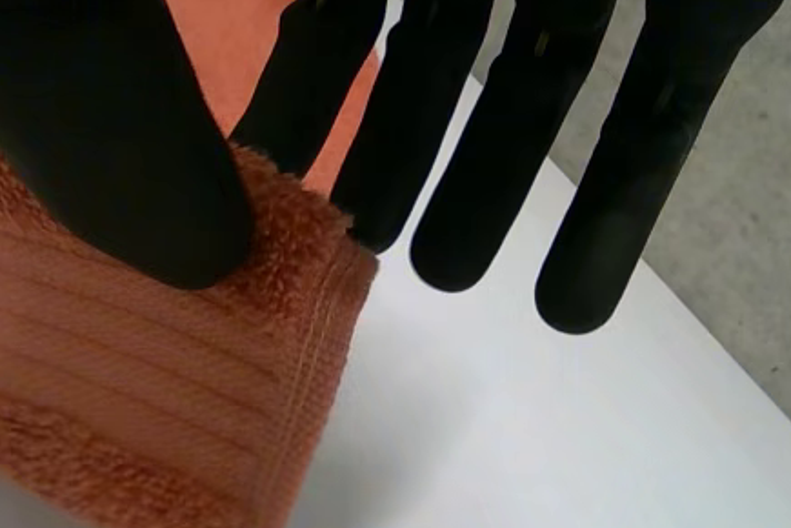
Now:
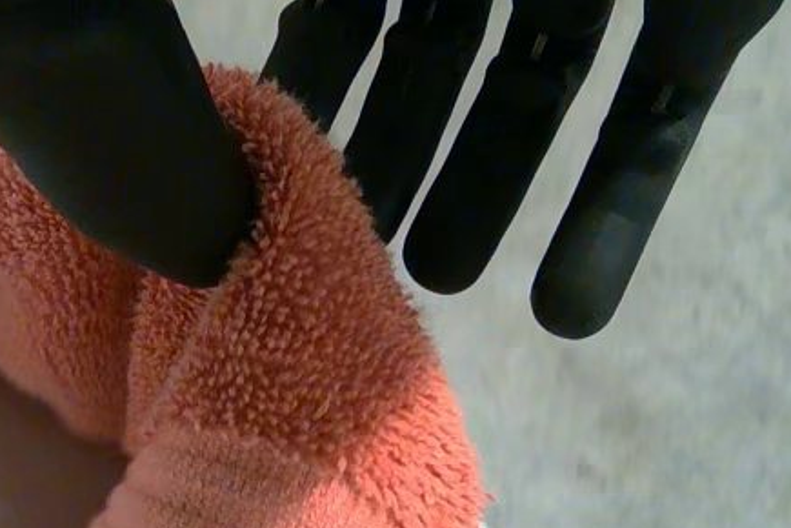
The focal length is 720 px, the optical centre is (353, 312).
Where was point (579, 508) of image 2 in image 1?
out of view
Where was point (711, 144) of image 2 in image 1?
out of view
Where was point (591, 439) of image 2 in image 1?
out of view
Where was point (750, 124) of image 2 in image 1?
out of view
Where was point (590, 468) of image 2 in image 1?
out of view
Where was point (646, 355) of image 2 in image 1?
out of view
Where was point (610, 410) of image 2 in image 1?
out of view
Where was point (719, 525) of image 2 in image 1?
out of view
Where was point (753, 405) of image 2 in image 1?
out of view
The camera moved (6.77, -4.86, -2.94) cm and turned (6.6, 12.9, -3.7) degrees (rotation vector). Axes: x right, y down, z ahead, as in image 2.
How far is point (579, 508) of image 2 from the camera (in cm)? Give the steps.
In image 1: out of view, so can't triangulate
Depth ≈ 63.4 cm
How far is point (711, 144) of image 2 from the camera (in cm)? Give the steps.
In image 1: out of view, so can't triangulate
Depth ≈ 58.0 cm
